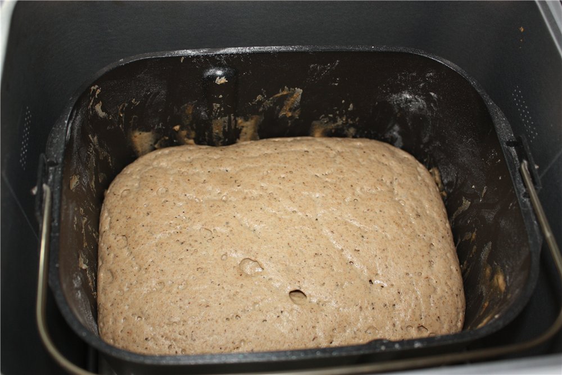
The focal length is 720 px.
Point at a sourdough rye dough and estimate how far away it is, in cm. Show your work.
Pixel: (274, 249)
Edges: (100, 255), (451, 244)
Size in pixels = sqrt((451 - 100)^2 + (255 - 244)^2) = 351 px
Actual size ≈ 17.5 cm
Distance = focal length * actual size / size in pixels = 720 * 17.5 / 351 = 35.9 cm
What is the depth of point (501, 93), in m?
0.39
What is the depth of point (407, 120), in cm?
39.4
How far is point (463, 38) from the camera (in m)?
0.41
